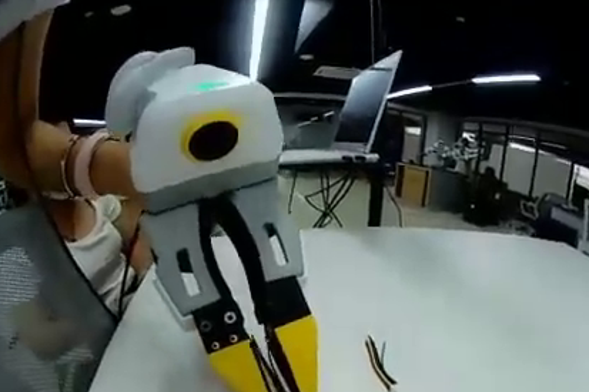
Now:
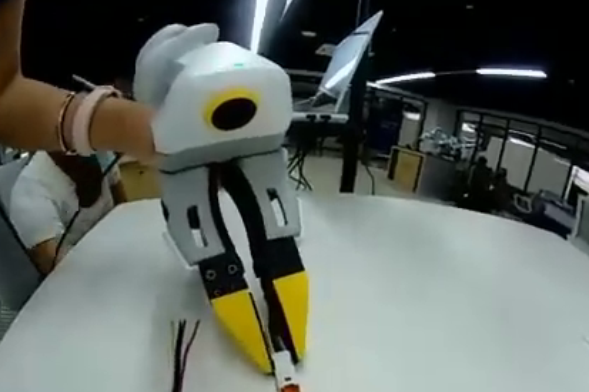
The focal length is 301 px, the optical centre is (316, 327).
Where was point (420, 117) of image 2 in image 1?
[421, 131]
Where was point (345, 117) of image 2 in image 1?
[377, 156]
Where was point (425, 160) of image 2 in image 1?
[431, 174]
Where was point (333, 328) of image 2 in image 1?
[416, 363]
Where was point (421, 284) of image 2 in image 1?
[469, 317]
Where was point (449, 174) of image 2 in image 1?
[457, 188]
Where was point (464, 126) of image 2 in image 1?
[464, 136]
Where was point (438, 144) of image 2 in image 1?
[441, 157]
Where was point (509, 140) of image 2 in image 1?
[510, 146]
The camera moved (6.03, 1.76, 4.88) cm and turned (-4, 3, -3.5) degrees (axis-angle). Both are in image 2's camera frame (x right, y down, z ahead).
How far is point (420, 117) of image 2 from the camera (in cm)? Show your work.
Match in image 1: (421, 131)
Lens distortion: too large to triangulate
Depth by eye ≈ 426.7 cm
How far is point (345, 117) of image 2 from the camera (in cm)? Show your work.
Match in image 1: (377, 156)
Lens distortion: too large to triangulate
Depth by eye ≈ 44.0 cm
